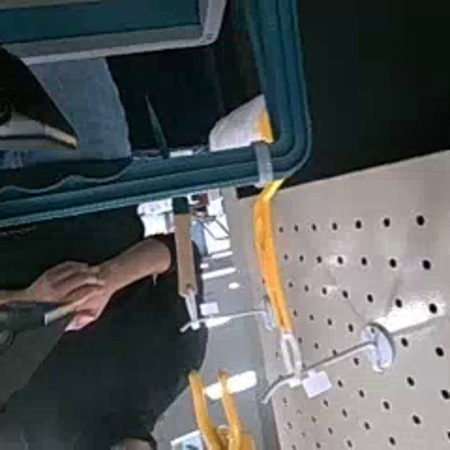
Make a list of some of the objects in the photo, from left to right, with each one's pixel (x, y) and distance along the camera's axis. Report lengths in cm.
yellow strap: [265, 240]; 27.2 cm
metal pegboard hook: [375, 342]; 30.8 cm

